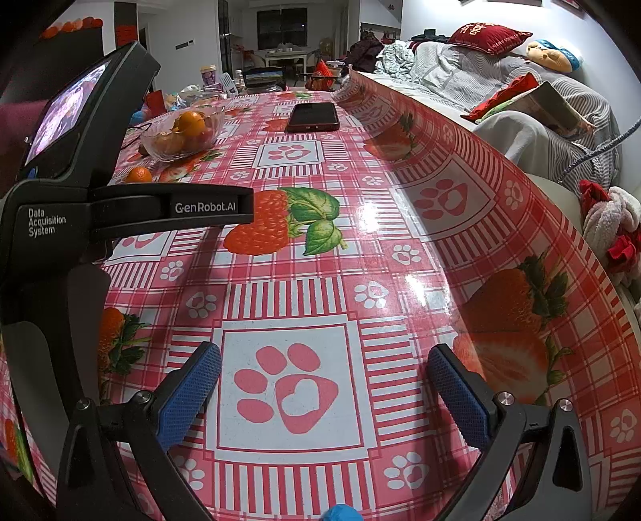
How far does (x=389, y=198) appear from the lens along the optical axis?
197mm

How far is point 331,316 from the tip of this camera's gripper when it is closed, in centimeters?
1.4

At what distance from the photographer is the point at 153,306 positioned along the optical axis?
0.425ft

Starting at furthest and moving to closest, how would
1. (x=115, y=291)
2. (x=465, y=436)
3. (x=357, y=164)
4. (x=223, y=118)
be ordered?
(x=223, y=118) > (x=357, y=164) > (x=115, y=291) > (x=465, y=436)

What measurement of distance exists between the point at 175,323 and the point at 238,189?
0.08 meters

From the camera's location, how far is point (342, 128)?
314 mm

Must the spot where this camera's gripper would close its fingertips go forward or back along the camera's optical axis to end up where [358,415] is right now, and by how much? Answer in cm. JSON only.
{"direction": "back", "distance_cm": 3.2}

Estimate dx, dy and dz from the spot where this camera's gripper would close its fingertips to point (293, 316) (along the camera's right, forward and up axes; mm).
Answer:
(-17, 1, 14)

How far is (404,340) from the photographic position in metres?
0.12

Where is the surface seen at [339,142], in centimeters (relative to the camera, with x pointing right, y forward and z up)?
(2.1, 27.9, 16.6)

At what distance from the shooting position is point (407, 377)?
0.11 meters

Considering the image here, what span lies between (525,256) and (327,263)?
4.94 inches

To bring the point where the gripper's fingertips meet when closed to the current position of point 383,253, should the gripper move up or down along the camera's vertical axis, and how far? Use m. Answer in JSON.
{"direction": "up", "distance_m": 0.050}

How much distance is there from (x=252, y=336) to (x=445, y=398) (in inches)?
3.84

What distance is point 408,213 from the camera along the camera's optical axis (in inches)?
7.26

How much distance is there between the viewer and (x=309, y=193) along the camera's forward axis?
0.20 metres

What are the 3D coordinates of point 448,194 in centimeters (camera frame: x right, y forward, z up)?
(10.2, 17.5, 6.5)

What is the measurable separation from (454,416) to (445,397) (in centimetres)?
1.1

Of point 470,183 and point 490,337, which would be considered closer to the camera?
point 490,337

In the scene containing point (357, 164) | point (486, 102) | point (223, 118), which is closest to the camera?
point (357, 164)

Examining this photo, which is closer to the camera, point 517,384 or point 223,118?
point 517,384

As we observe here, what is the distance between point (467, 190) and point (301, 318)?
15.5 cm

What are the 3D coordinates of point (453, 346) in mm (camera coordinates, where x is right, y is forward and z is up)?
(70, 116, -39)

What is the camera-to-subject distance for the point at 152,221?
0.07 m

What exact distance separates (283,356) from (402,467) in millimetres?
78

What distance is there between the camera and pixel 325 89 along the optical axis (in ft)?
6.19
